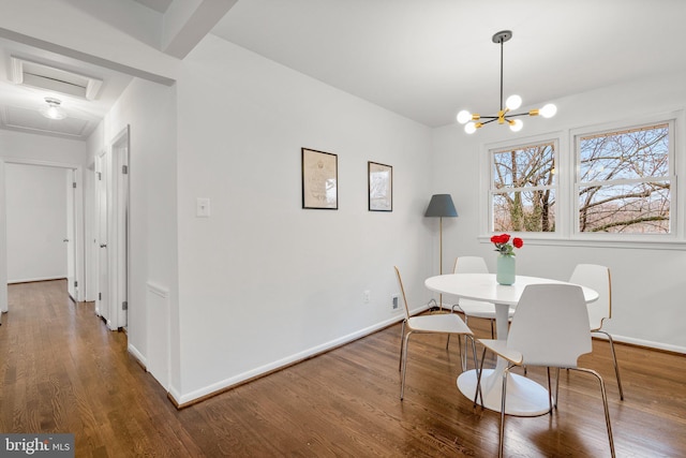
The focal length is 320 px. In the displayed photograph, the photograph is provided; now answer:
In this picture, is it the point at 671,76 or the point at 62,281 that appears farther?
the point at 62,281

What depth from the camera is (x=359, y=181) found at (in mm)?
3279

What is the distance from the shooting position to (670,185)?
9.52 feet

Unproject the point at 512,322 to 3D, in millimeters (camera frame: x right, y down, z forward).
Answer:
(853, 468, 1584)

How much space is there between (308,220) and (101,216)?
8.86 feet

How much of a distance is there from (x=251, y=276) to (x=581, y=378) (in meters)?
2.61

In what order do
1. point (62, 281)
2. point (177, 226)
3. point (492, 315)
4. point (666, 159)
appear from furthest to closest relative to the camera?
1. point (62, 281)
2. point (666, 159)
3. point (492, 315)
4. point (177, 226)

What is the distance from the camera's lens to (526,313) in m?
1.58

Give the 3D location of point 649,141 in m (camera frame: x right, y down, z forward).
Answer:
(2.93, -0.84, 3.02)

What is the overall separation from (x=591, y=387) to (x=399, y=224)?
88.2 inches

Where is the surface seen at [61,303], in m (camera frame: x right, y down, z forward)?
(-4.15, 1.09, 4.66)

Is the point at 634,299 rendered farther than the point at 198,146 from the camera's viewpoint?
Yes

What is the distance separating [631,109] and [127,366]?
16.6 ft

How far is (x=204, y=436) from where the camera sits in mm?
1740

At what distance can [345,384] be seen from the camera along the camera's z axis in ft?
7.56

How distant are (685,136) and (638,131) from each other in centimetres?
35

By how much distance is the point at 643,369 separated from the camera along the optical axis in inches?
98.9

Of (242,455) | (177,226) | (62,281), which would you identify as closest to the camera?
(242,455)

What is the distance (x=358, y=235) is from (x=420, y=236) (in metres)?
1.25

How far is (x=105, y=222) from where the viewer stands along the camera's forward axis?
3.61 metres

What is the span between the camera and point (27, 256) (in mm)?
6184

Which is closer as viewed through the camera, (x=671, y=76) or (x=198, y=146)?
(x=198, y=146)

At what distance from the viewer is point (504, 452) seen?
1.59 m
